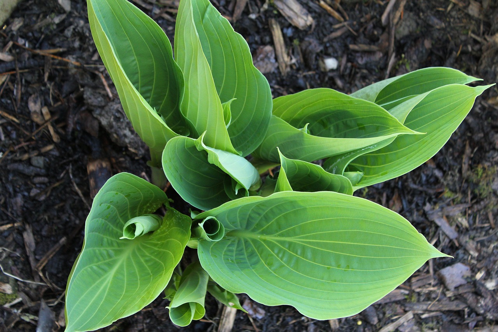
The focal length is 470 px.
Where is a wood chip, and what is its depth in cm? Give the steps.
Position in the image: (436, 306)
Edge pixels: (404, 306), (467, 305)
Apparent span = sqrt((467 - 404)^2 + (306 - 305)^2) = 63 px
True span: about 6.4 cm
Distance from the camera = focal length * true span / apparent span = 470 * 6.4 / 63 = 47.7 cm
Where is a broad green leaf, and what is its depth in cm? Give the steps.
Position in the image: (313, 251)
Edge pixels: (199, 247), (444, 255)
Apparent span = sqrt((444 - 199)^2 + (255 - 247)^2) = 245 px
True span: about 15.9 cm
Distance from the camera = focal length * true span / apparent span = 470 * 15.9 / 245 = 30.5 cm
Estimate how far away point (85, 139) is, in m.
0.429
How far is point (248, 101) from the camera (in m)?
0.336
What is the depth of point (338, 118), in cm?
34.2
